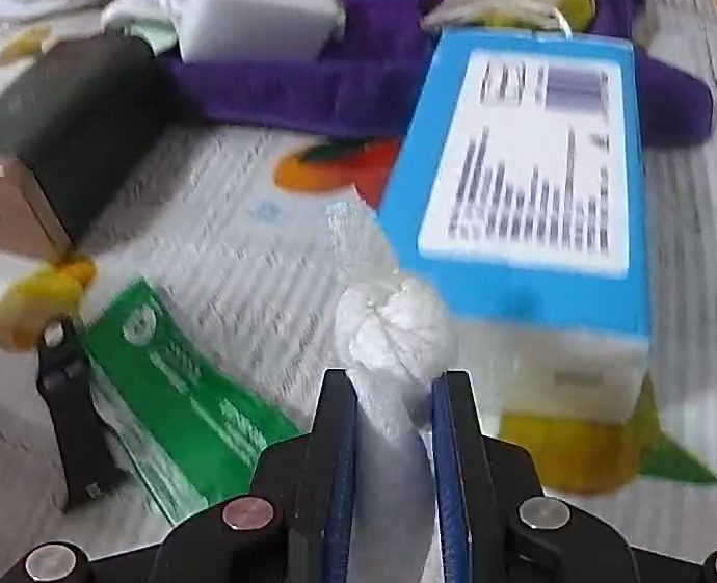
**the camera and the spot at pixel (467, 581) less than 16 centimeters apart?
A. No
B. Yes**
B

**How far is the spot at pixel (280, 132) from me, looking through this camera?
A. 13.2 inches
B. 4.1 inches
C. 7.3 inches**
A

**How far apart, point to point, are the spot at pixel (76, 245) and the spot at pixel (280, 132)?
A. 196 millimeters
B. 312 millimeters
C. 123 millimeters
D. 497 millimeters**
C

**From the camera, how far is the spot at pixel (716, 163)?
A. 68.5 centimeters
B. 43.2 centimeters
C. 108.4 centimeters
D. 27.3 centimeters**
D

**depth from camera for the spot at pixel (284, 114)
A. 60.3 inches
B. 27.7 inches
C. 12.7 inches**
C

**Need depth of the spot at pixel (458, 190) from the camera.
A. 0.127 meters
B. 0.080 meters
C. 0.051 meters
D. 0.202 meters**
D

